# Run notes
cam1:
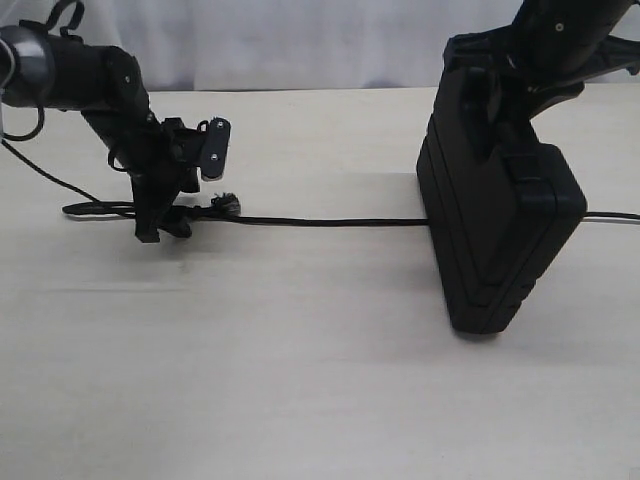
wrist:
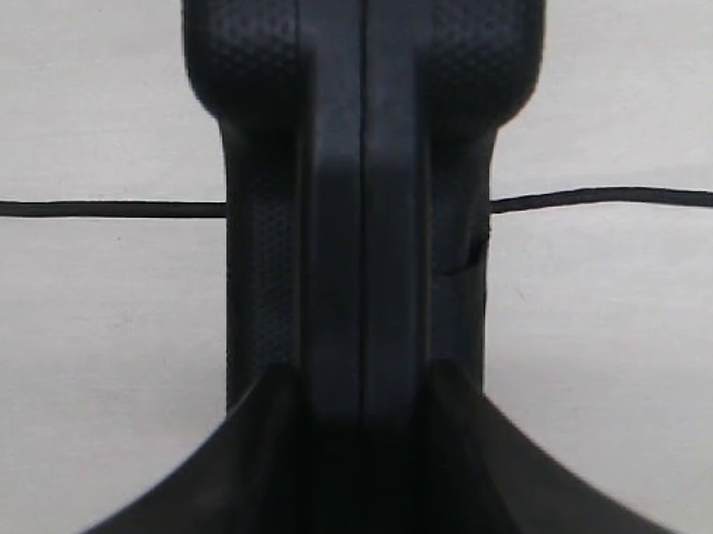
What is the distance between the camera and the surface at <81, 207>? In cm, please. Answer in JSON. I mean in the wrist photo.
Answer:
{"answer_cm": 31.9}
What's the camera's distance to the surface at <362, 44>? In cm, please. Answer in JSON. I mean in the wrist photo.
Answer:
{"answer_cm": 10.8}
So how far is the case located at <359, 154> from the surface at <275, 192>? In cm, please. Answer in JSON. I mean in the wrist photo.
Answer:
{"answer_cm": 2.9}
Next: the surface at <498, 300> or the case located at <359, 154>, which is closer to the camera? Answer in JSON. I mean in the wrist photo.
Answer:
{"answer": "case located at <359, 154>"}
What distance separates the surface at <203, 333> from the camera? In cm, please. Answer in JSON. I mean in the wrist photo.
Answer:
{"answer_cm": 32.2}
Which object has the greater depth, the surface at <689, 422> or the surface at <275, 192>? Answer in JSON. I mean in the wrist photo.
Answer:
{"answer": "surface at <689, 422>"}
